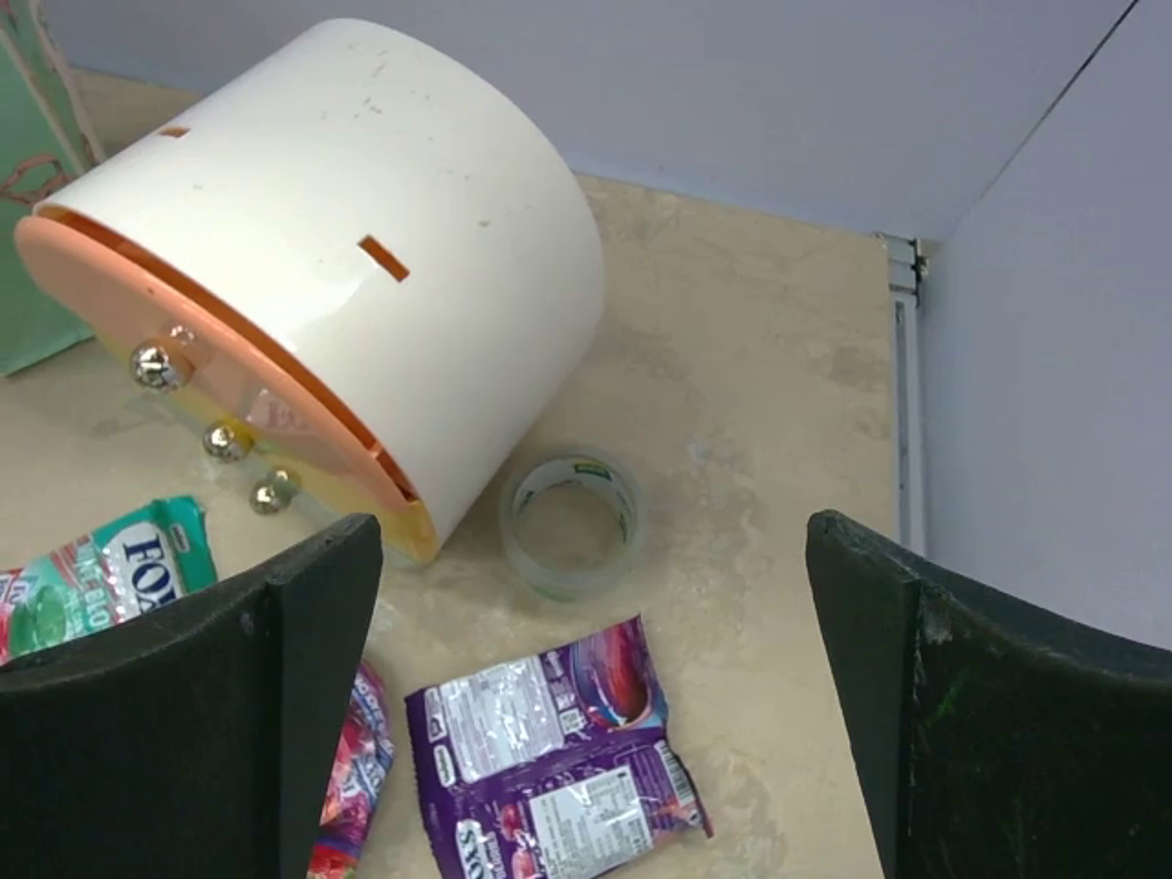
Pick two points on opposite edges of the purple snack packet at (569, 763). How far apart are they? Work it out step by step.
Physical size ≈ 14.5 cm
Edges: (424, 812), (665, 731)
Size in pixels = √((665 − 424)² + (812 − 731)²) = 254 px
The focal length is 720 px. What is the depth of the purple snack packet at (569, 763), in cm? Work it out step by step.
Depth = focal length × physical size ÷ size in pixels = 720 × 14.5 ÷ 254 = 41.1 cm
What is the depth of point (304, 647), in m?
0.110
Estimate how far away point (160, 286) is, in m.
0.261
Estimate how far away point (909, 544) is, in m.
0.540
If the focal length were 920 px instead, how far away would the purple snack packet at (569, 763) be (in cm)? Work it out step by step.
Depth = focal length × physical size ÷ size in pixels = 920 × 14.5 ÷ 254 = 52.5 cm
